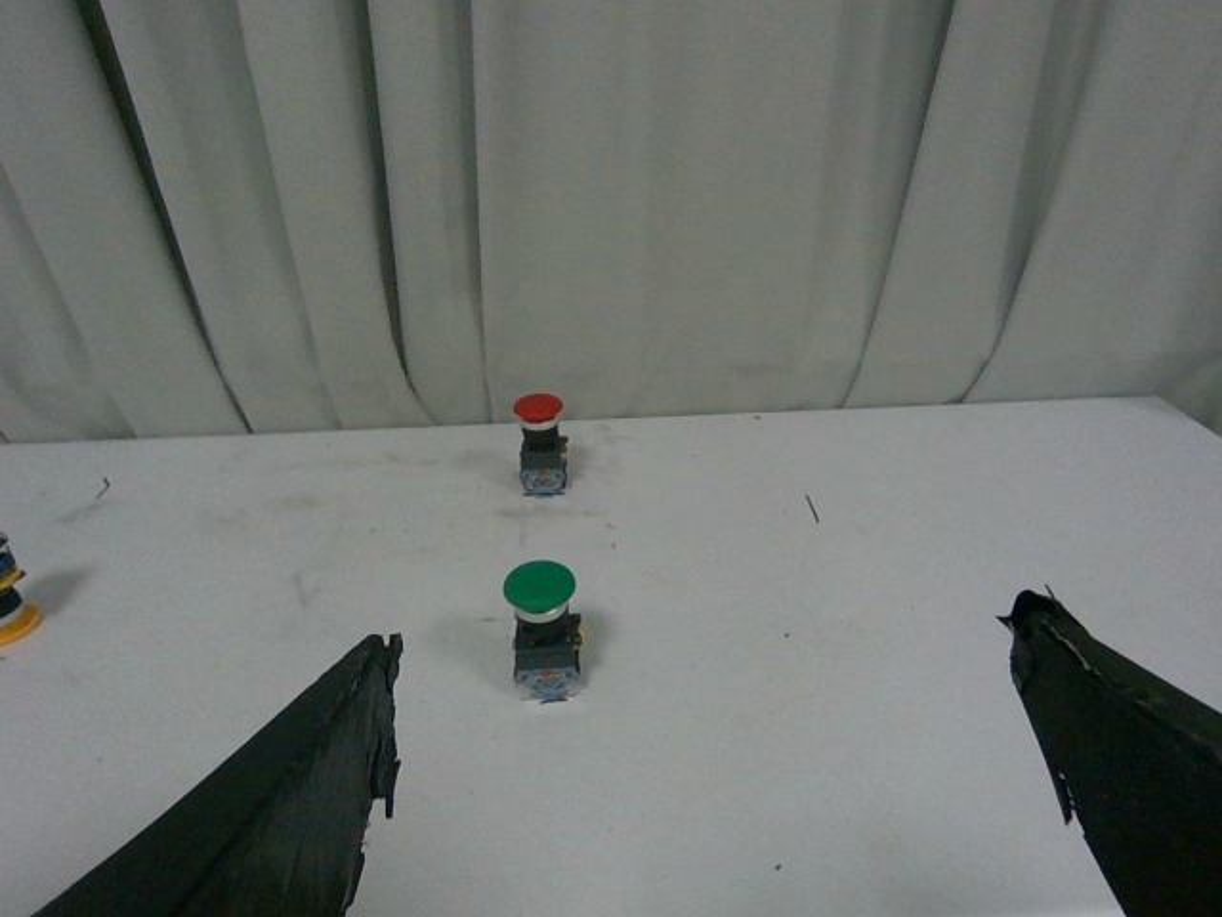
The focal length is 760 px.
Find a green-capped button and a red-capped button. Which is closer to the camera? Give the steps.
Green-capped button: at (541, 587), depth ≈ 40.6 cm
Red-capped button: at (537, 409), depth ≈ 58.1 cm
Depths: 40.6 < 58.1
Answer: green-capped button
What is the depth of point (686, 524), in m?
0.576
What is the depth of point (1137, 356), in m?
0.695
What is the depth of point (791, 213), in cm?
59.7
